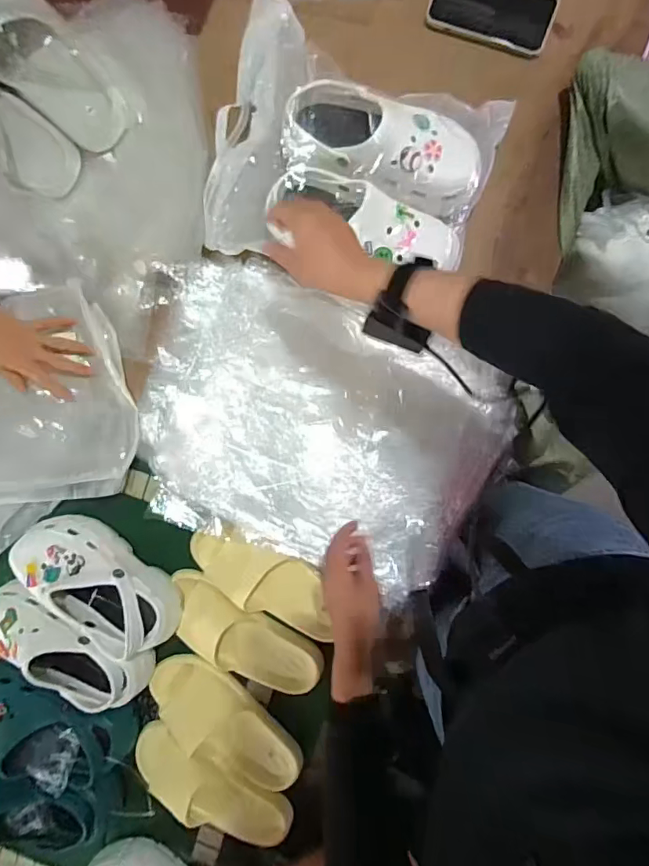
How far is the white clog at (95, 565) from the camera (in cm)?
66.5
